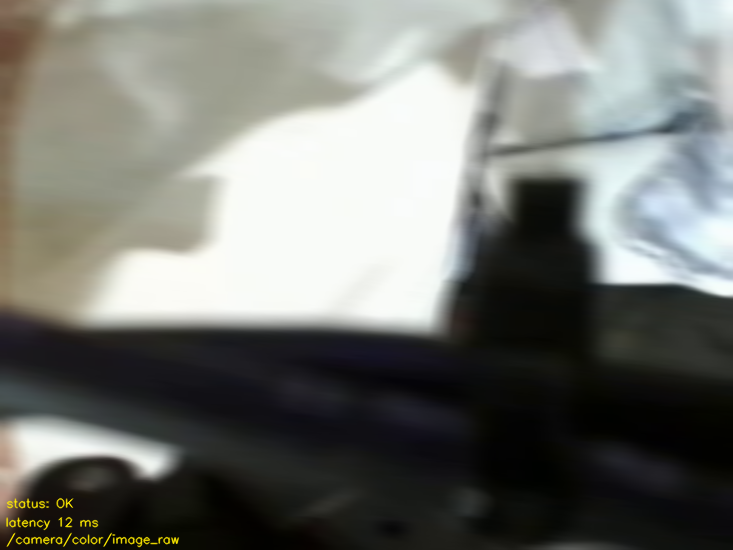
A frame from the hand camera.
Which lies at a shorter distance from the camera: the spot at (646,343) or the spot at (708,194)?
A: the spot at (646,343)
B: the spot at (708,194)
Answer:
B
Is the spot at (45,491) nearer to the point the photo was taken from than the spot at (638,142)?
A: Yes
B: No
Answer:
A
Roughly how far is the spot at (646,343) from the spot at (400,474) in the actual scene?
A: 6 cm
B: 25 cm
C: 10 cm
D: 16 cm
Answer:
B
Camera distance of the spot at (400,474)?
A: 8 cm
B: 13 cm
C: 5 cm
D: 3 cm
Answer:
A
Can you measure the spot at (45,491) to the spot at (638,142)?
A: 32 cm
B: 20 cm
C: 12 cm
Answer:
B
